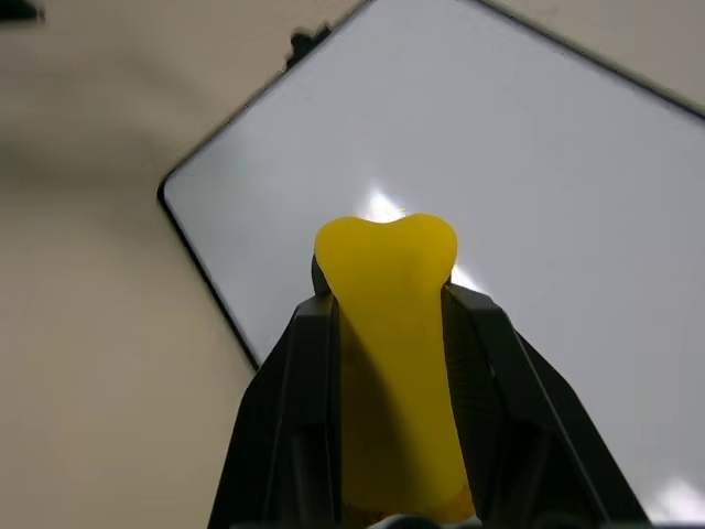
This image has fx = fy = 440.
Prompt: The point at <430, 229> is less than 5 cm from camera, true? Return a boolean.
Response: false

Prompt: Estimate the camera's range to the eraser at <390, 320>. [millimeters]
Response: 96 mm

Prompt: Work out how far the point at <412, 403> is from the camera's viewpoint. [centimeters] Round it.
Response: 9 cm

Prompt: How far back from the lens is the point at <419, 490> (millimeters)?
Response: 87 mm

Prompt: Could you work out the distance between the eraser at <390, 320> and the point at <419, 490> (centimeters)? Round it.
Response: 3 cm

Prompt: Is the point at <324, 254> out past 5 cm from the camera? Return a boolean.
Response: true

